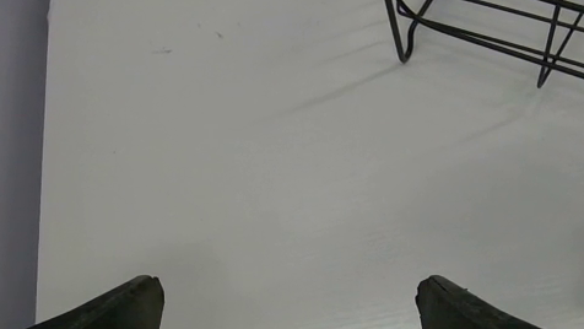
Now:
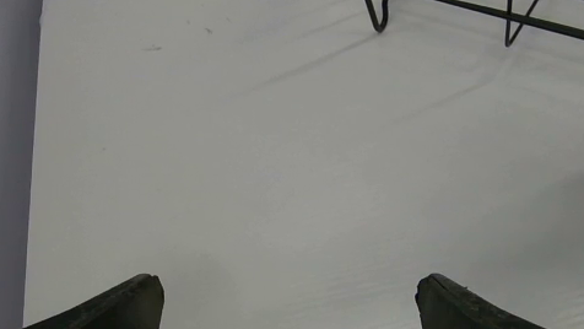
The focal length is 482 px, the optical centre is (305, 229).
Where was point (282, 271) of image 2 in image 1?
[292, 279]
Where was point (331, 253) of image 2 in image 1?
[340, 263]
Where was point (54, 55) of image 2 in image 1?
[63, 53]
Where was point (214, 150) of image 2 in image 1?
[225, 156]
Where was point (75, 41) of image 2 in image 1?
[84, 39]
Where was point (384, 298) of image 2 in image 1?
[391, 309]
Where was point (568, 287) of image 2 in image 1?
[568, 303]
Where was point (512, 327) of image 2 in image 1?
on the gripper
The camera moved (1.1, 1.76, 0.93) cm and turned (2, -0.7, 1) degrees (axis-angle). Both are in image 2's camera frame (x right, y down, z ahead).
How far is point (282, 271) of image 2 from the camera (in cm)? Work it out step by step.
Same point in image 1: (292, 279)
Lens distortion: small
With the camera's turn undone = (292, 279) rotated by (-2, 0.7, -1) degrees = (299, 296)
Disparity in y = 296 - 271 = 25 px
Pixels from centre = 296 - 229 = 67 px
Depth = (focal length * move down - pixels from centre * move ahead) / disparity = (482 * 1.76 - 67 * 0.93) / 25 = (848.32 - 62.31) / 25 = 786.01 / 25 = 31.4 cm
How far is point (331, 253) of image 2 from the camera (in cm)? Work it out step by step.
Same point in image 1: (340, 263)
Lens distortion: small
With the camera's turn undone = (340, 263) rotated by (-2, 0.7, -1) degrees = (347, 279)
Disparity in y = 279 - 253 = 26 px
Pixels from centre = 279 - 229 = 50 px
Depth = (focal length * move down - pixels from centre * move ahead) / disparity = (482 * 1.76 - 50 * 0.93) / 26 = (848.32 - 46.5) / 26 = 801.82 / 26 = 30.8 cm
